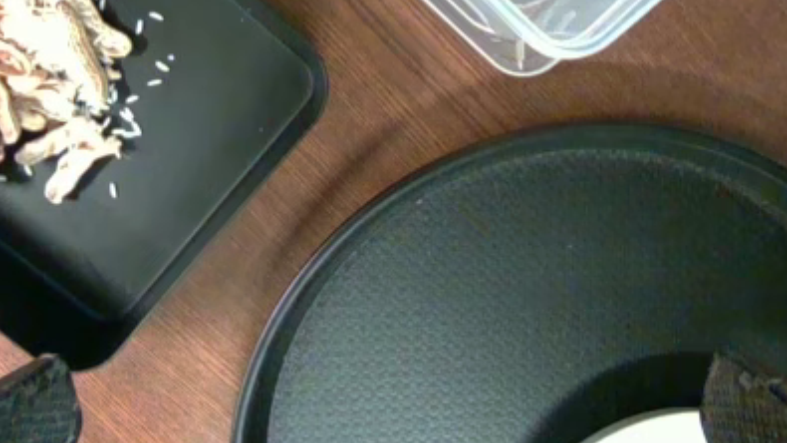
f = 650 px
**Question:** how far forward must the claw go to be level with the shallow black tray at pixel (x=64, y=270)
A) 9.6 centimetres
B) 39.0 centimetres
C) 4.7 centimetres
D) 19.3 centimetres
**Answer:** D) 19.3 centimetres

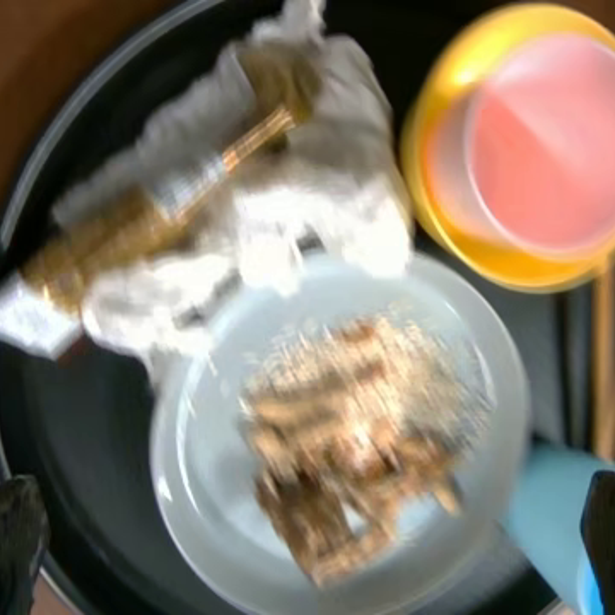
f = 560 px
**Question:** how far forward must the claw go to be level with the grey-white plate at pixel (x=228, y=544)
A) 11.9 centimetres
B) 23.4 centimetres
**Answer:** A) 11.9 centimetres

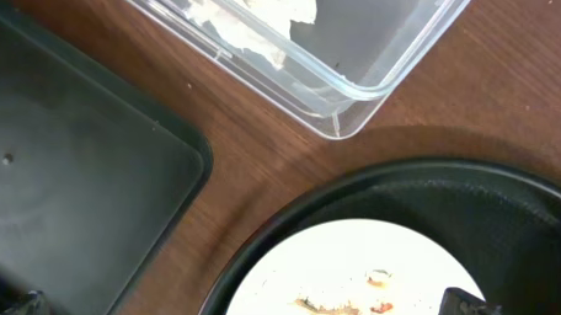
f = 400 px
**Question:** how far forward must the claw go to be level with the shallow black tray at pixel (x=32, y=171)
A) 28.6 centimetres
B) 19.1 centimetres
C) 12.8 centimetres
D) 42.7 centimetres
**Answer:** B) 19.1 centimetres

